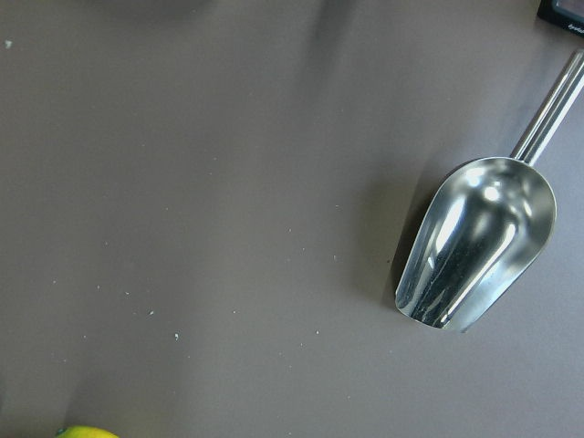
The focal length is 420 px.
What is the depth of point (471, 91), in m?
0.358
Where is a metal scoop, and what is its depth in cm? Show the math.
Pixel: (487, 225)
Edge pixels: (472, 162), (550, 234)
Span in the image = sqrt((550 - 472)^2 + (234 - 162)^2) = 106 px
True span ≈ 8.4 cm
Distance from the camera = focal length * true span / span in the image = 420 * 8.4 / 106 = 33.3 cm
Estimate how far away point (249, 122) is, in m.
0.339
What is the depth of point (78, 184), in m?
0.326
